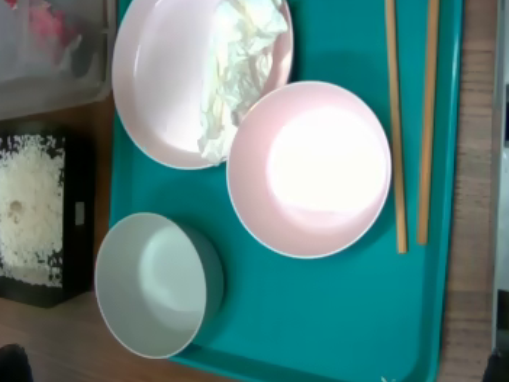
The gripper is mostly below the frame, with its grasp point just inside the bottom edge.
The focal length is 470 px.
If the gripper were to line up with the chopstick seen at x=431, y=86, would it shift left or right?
With the gripper as reference, the chopstick seen at x=431, y=86 sits to the right.
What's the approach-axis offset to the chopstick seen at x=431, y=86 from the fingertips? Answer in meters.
The approach-axis offset between the TCP and the chopstick seen at x=431, y=86 is 0.25 m.
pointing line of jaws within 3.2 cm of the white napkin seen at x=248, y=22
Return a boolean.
False
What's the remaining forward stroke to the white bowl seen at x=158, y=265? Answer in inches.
Only counting the approach direction, the white bowl seen at x=158, y=265 is forward of the fingertip plane by 12 in.
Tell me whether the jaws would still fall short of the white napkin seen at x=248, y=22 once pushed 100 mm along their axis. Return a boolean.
True
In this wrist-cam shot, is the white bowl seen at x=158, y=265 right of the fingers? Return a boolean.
False
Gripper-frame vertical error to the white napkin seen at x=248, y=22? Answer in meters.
The TCP, moving up or down in the gripper's frame to center on the white napkin seen at x=248, y=22, needs to go 0.05 m up.
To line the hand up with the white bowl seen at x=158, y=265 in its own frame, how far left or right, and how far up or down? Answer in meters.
In gripper coordinates, pointing the fingers straight at the white bowl seen at x=158, y=265 calls for a shift of 0.09 m left and 0.17 m down.
